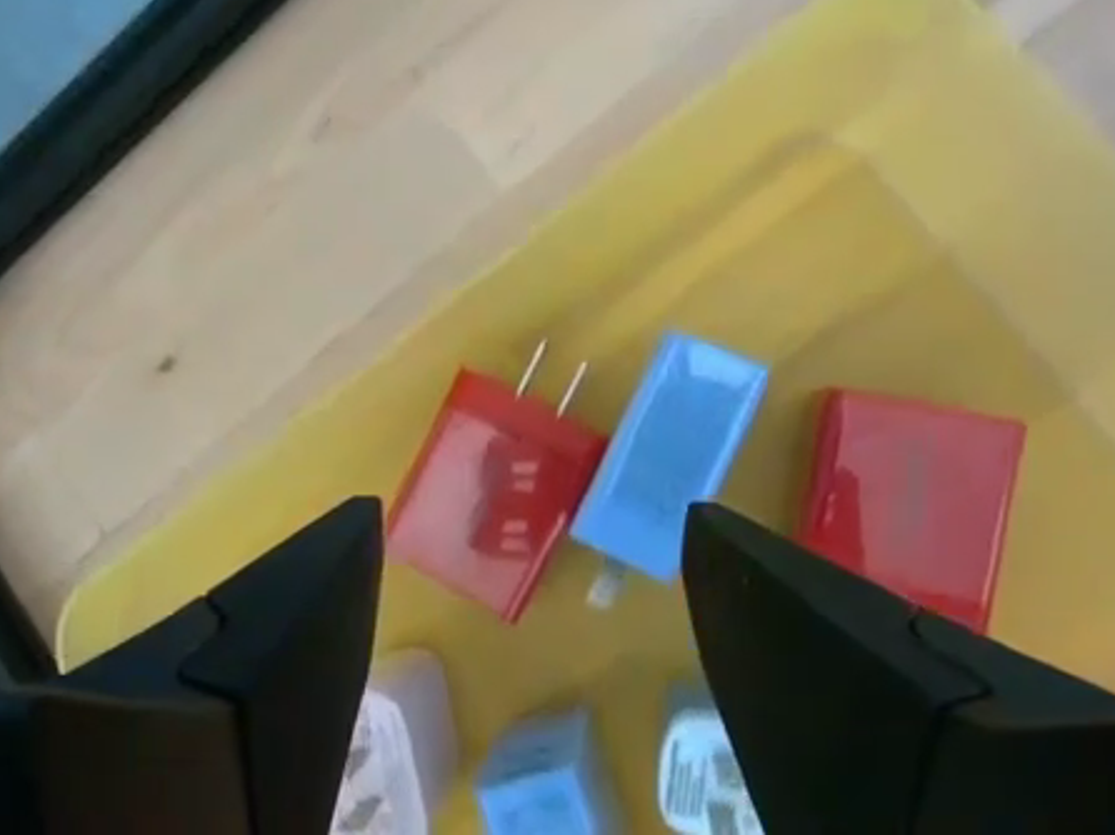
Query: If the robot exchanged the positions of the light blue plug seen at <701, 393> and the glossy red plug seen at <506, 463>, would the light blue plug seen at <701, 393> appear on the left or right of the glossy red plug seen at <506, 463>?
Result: left
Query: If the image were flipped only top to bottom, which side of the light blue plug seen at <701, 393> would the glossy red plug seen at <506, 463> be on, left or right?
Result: left
